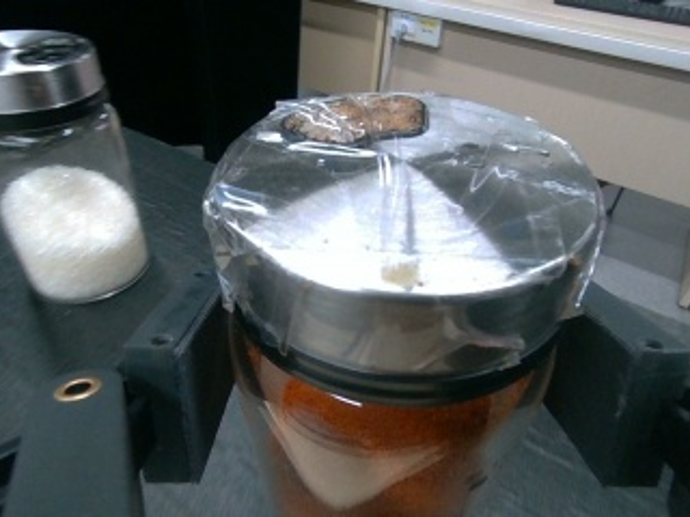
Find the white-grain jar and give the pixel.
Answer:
(61, 182)

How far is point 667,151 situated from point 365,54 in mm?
994

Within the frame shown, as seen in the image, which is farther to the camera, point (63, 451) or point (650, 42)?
point (650, 42)

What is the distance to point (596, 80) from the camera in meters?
1.343

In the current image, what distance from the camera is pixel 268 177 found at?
0.072 meters

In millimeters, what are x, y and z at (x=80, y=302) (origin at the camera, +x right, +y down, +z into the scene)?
(-140, 23, 245)

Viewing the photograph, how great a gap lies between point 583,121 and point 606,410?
5.150 feet

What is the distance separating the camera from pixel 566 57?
4.422 ft

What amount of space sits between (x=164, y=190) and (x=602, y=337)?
1.037 feet

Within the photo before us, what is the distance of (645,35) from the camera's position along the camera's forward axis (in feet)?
4.255

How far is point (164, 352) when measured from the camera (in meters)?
0.067

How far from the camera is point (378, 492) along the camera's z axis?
0.250ft

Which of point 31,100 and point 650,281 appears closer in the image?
point 31,100

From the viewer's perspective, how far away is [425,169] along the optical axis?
7.3cm

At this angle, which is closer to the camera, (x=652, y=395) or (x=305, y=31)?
(x=652, y=395)

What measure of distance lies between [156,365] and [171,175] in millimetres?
309

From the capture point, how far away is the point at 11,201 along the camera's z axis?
0.206m

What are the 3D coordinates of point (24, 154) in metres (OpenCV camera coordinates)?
(-0.136, -0.044, 0.195)
